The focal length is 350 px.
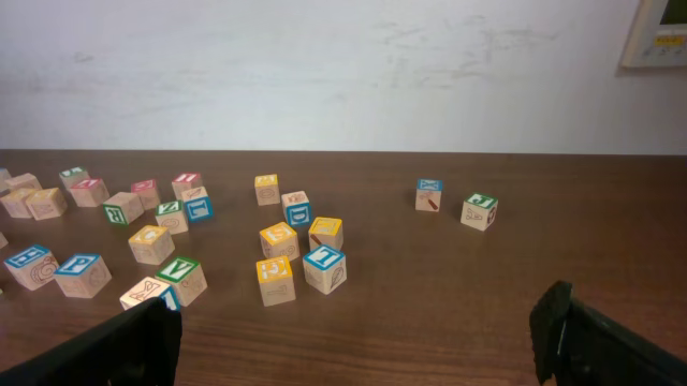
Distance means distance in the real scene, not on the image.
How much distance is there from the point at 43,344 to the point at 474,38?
62.4cm

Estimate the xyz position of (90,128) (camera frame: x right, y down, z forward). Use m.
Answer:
(-0.488, -0.124, 0.675)

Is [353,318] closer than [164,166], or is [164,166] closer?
[353,318]

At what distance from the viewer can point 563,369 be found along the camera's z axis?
0.270 feet

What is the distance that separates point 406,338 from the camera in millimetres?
286

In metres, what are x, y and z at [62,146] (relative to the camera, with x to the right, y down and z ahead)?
(-0.567, -0.093, 0.704)

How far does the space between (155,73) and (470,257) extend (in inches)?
23.17

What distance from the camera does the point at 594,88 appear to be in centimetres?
53.5

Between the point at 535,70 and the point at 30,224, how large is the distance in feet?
2.48

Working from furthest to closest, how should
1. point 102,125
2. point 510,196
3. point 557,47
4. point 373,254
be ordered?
point 102,125 → point 557,47 → point 510,196 → point 373,254

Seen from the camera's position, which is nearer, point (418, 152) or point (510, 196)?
point (510, 196)

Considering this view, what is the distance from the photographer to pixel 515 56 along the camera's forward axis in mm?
526

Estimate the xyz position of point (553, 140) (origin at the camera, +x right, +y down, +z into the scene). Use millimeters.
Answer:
(358, -85, 582)

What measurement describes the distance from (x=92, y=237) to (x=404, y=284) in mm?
382

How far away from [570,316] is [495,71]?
54.3 cm

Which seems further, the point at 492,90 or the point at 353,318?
the point at 492,90

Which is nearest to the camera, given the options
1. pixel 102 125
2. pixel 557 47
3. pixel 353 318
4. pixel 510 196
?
pixel 353 318

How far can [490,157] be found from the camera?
1.929ft

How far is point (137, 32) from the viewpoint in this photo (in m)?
0.57

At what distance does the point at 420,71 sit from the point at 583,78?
248 mm

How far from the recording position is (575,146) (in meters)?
0.58

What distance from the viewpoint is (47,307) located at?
1.091 feet

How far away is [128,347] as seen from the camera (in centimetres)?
7.3
